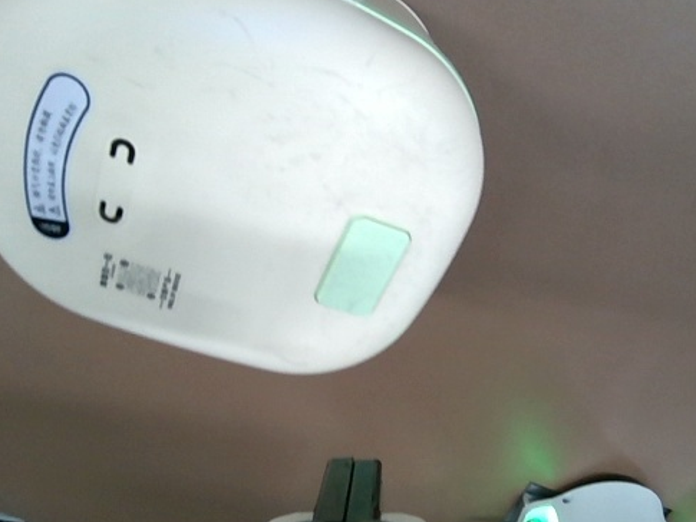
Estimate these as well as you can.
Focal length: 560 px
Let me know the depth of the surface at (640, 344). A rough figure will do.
Maybe 47 centimeters.

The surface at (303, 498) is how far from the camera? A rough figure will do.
I'd say 60 centimeters.

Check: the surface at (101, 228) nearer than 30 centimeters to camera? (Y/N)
Y.

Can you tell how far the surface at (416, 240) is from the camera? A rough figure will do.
That's 22 centimeters.

